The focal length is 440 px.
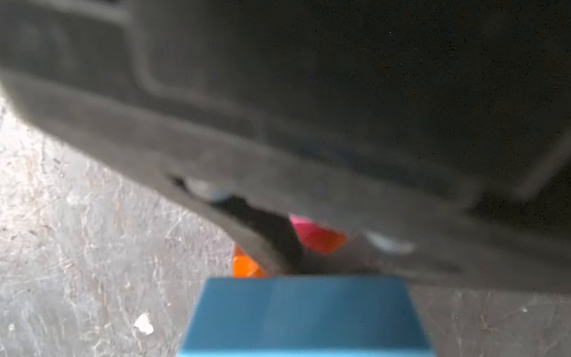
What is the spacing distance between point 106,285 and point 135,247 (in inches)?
0.67

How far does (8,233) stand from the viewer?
0.492ft

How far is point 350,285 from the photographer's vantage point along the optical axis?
72 millimetres

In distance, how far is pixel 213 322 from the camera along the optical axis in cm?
6.4

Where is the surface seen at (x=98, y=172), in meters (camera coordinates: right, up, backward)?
(-0.059, 0.001, -0.145)

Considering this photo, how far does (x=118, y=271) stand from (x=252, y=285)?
0.321ft

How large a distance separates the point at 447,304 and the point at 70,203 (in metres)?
0.137

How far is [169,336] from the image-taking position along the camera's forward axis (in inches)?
6.36

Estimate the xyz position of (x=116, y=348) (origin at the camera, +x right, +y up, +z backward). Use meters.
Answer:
(-0.061, -0.058, -0.162)

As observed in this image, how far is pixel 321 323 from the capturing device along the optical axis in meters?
0.063

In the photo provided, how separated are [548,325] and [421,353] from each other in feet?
0.468

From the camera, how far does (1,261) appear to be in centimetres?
15.2

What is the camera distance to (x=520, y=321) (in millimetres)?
165

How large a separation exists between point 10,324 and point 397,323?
0.150m

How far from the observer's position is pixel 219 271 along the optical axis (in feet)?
0.509

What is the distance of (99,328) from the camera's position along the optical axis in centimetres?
16.0

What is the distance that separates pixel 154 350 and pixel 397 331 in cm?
12.6

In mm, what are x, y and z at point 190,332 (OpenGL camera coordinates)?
(-13, -20, -62)
